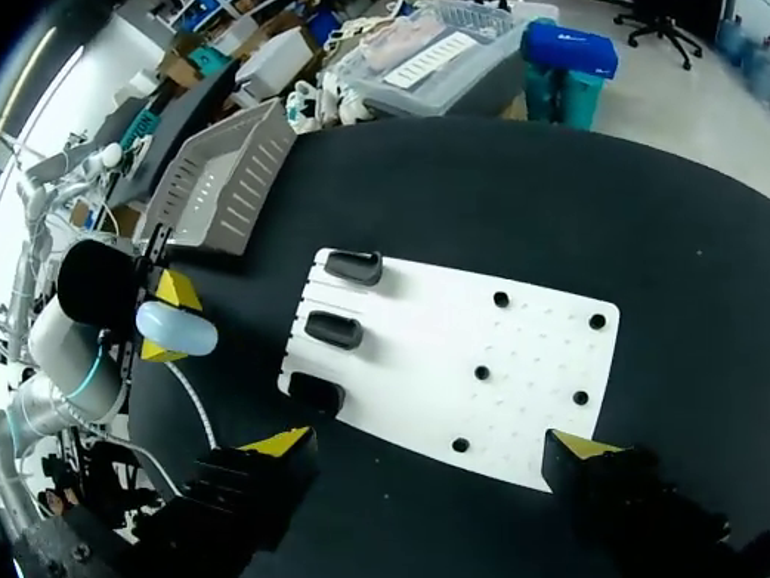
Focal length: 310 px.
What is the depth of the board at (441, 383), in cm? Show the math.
Actual size: about 16.0 cm
Edge pixels: (422, 454), (471, 272)
Size in pixels = sqrt((471 - 422)^2 + (454 - 272)^2) = 188 px
Distance from the camera = focal length * actual size / size in pixels = 310 * 16.0 / 188 = 26.4 cm
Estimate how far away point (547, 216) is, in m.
0.261
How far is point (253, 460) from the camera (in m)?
0.064
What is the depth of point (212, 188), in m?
0.456
